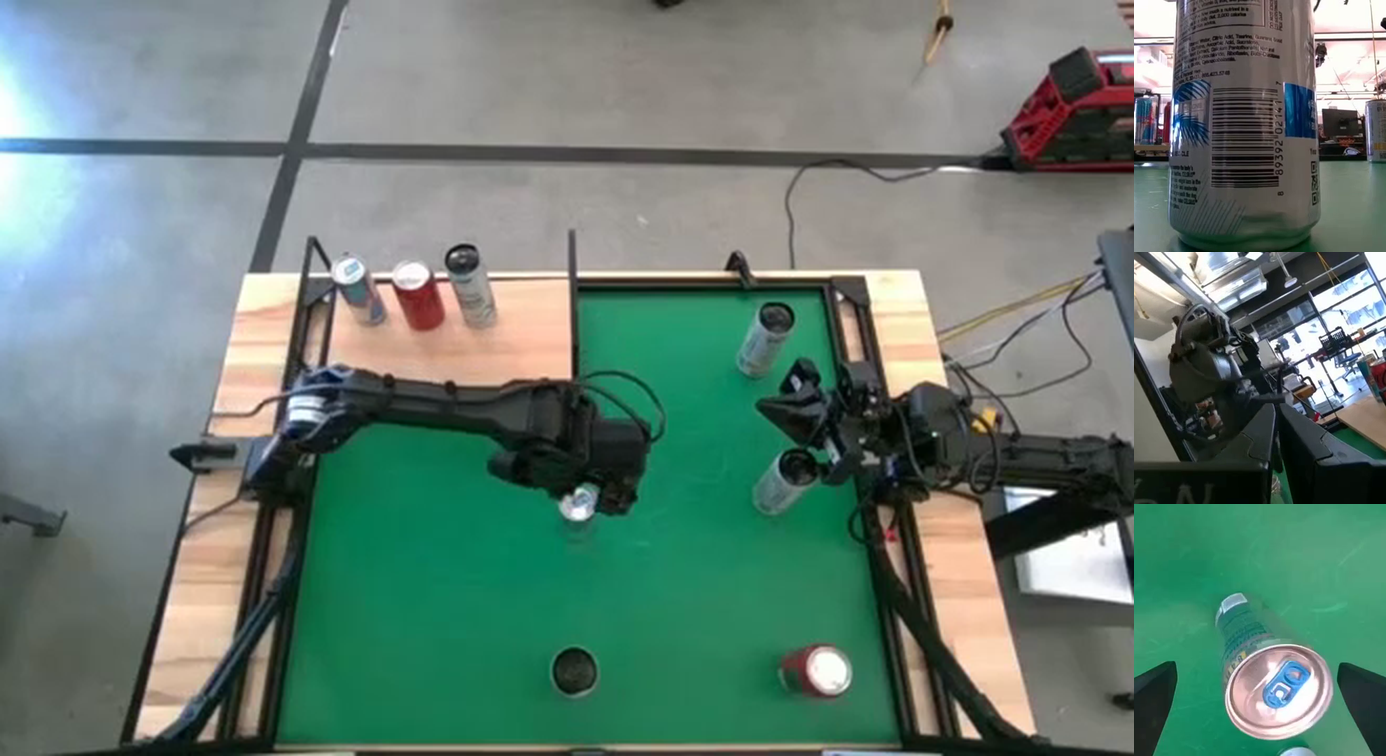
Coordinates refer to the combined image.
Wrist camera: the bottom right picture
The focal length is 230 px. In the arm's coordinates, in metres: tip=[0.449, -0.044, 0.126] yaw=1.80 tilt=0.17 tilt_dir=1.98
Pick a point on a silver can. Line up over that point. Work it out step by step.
Silver can: at (1274, 687)
Where the gripper would land: (1258, 672)
Error right in the image ≈ 0.007 m
Error up in the image ≈ -0.007 m
Image right, in the arm's axes = (cos(yaw), sin(yaw)) = (cos(1.80), sin(1.80)) = (-0.227, 0.974)
Image up, in the arm's axes = (-sin(yaw), cos(yaw)) = (-0.974, -0.227)
Move = error right * image right + error up * image up = 0.007 * (-0.227, 0.974) + (-0.007) * (-0.974, -0.227) = (0.005, 0.008) m
Goal = tip + move = (0.449, -0.044) + (0.005, 0.008) = (0.454, -0.036) m
Length of the move = sqrt(0.005^2 + 0.008^2) = 0.009 m
Lined up already (within 0.02 m)? 0.009 < 0.02, so yes
